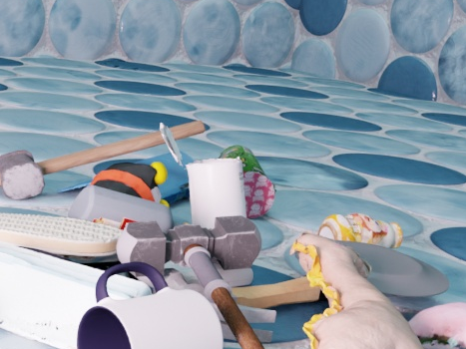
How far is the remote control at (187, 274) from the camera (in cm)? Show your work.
Opposite edges: (160, 271), (253, 277)
Actual size across the line of sight ~ 10.7 cm
Size in the image = sqrt((253 - 160)**2 + (277 - 271)**2) = 93 px
Focal length ~ 920 px
Depth = focal length * actual size / size in the image = 920 * 10.7 / 93 = 105.8 cm
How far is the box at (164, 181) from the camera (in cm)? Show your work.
Opposite edges: (70, 185), (185, 199)
Actual size across the line of sight ~ 18.1 cm
Size in the image = sqrt((185 - 70)**2 + (199 - 185)**2) = 116 px
Depth = focal length * actual size / size in the image = 920 * 18.1 / 116 = 143.6 cm
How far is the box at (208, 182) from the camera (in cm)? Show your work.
Opposite edges: (177, 127), (213, 228)
Actual size across the line of sight ~ 14.8 cm
Size in the image = sqrt((213 - 177)**2 + (228 - 127)**2) = 107 px
Depth = focal length * actual size / size in the image = 920 * 14.8 / 107 = 127.3 cm
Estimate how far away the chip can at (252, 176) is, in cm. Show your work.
Opposite edges: (233, 145), (266, 214)
Actual size across the line of sight ~ 12.1 cm
Size in the image = sqrt((266 - 233)**2 + (214 - 145)**2) = 76 px
Depth = focal length * actual size / size in the image = 920 * 12.1 / 76 = 146.5 cm
